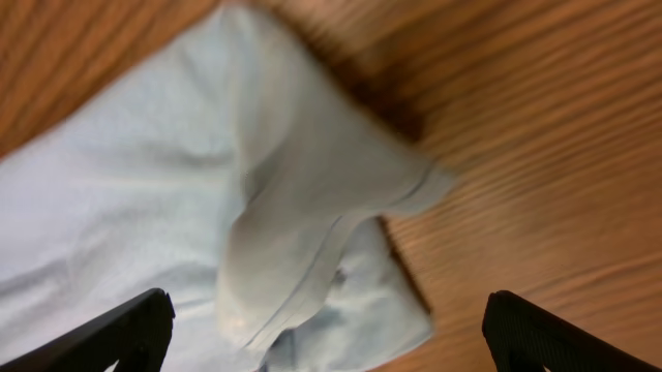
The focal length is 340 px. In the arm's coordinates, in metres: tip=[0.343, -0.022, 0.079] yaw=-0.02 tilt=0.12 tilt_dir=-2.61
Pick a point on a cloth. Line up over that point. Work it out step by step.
Cloth: at (197, 191)
Going straight down, the gripper lands at: (344, 181)
Error right in the picture ≈ -0.083 m
Error up in the picture ≈ -0.016 m
Picture right, in the arm's axes = (cos(yaw), sin(yaw)) = (cos(-0.02), sin(-0.02)) = (1.000, -0.020)
Picture up, in the arm's axes = (-sin(yaw), cos(yaw)) = (0.020, 1.000)
Move = error right × picture right + error up × picture up = -0.083 × (1.000, -0.020) + (-0.016) × (0.020, 1.000) = (-0.083, -0.014) m
New position = tip + move = (0.343, -0.022) + (-0.083, -0.014) = (0.260, -0.036) m
Length of the move = √((-0.083)² + (-0.014)²) = 0.084 m
Already lined up (within 0.02 m)? 0.084 ≥ 0.02, so no
